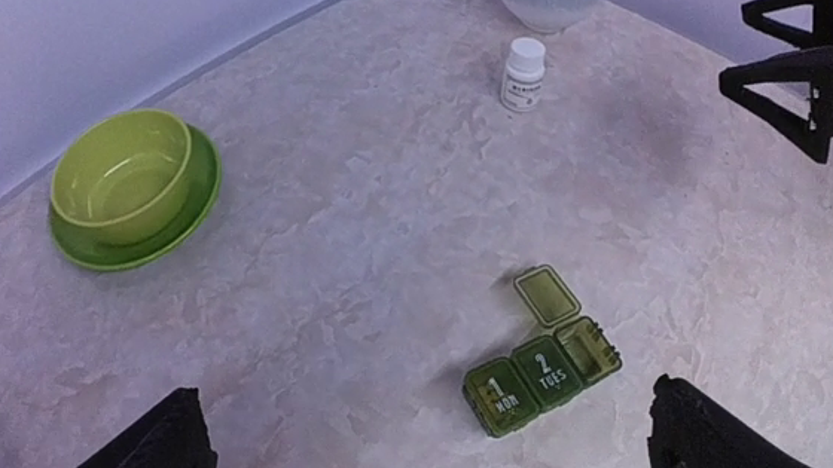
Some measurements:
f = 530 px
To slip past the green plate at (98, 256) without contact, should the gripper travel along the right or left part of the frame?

Right

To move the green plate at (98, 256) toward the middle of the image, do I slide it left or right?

Right

